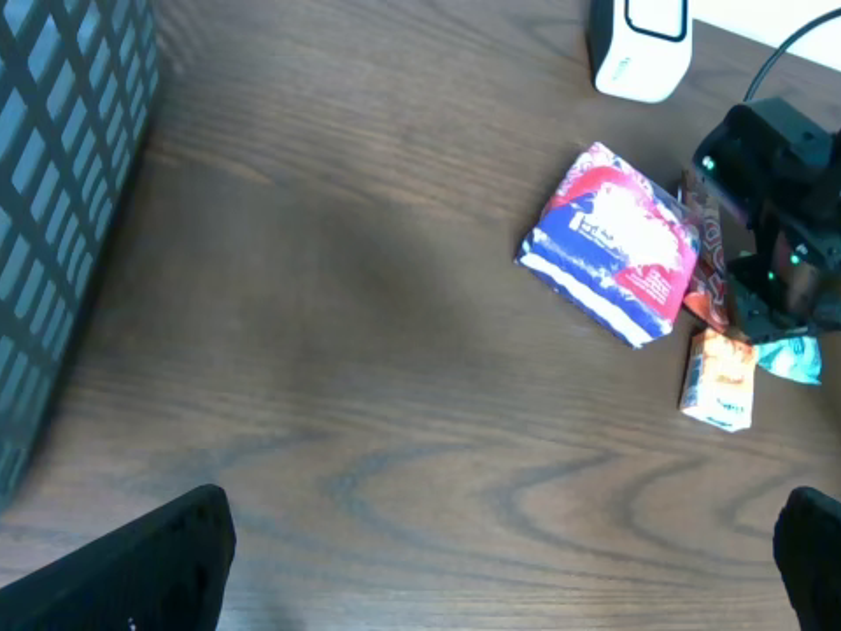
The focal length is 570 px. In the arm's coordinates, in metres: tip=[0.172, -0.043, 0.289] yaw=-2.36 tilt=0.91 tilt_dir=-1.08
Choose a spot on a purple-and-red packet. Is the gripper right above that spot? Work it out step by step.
Purple-and-red packet: at (610, 246)
Going straight down, the gripper lands at: (332, 546)
Error right in the picture ≈ 0.187 m
Error up in the picture ≈ 0.228 m
Picture right, in the arm's axes = (cos(yaw), sin(yaw)) = (cos(-2.36), sin(-2.36)) = (-0.710, -0.704)
Picture up, in the arm's axes = (-sin(yaw), cos(yaw)) = (0.704, -0.710)
Move = error right * picture right + error up * picture up = 0.187 * (-0.710, -0.704) + 0.228 * (0.704, -0.710) = (0.028, -0.294) m
Target = tip + move = (0.172, -0.043) + (0.028, -0.294) = (0.200, -0.337) m
Length of the move = sqrt(0.028^2 + (-0.294)^2) = 0.295 m
Lined up (within 0.02 m)? 0.295 >= 0.02, so no
